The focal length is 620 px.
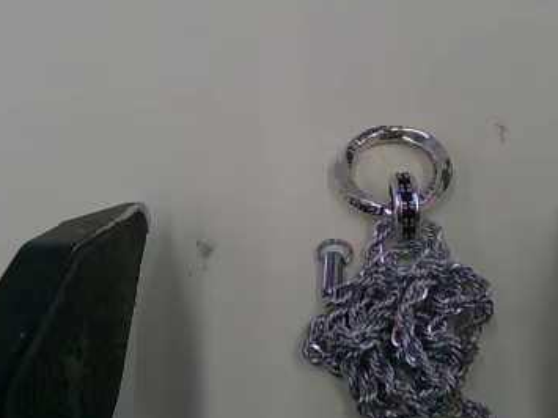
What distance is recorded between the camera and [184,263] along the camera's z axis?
4.39 inches

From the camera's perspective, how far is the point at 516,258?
0.10 meters

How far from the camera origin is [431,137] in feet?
0.39

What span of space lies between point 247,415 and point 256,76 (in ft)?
0.23

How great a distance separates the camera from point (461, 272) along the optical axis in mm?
101

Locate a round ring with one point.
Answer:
(440, 164)

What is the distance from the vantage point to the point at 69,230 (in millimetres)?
87

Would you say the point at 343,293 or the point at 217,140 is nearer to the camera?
the point at 343,293

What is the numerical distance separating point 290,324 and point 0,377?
0.05 meters

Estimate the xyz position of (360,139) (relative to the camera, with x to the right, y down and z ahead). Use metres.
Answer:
(0.016, -0.013, 0.118)

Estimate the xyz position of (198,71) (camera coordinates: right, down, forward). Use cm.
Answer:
(-1.7, -3.0, 13.4)

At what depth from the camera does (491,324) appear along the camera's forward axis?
0.327ft

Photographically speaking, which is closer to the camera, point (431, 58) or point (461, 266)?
point (461, 266)

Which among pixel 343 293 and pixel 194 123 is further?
pixel 194 123

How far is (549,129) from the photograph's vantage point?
4.54 inches

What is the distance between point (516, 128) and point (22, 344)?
0.09 m

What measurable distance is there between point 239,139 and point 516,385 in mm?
67

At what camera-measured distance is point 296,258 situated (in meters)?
0.11
